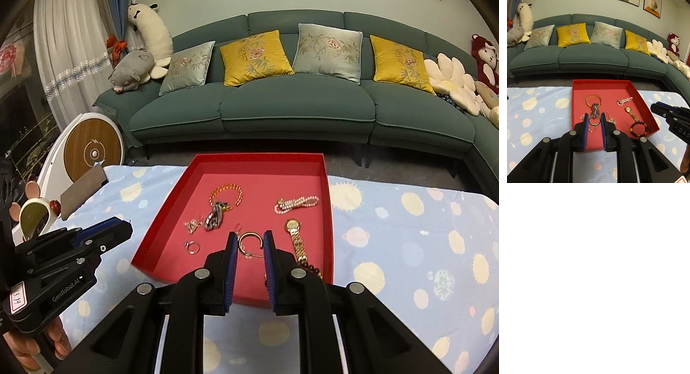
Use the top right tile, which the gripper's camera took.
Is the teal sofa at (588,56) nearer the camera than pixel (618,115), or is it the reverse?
Pixel (618,115)

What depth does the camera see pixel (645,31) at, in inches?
Around 46.6 in

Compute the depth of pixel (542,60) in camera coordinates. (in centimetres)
Around 68.5 cm

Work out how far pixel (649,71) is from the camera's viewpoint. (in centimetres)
Around 90.3 cm

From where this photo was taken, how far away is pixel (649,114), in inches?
Around 9.6 in

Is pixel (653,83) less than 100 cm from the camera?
No

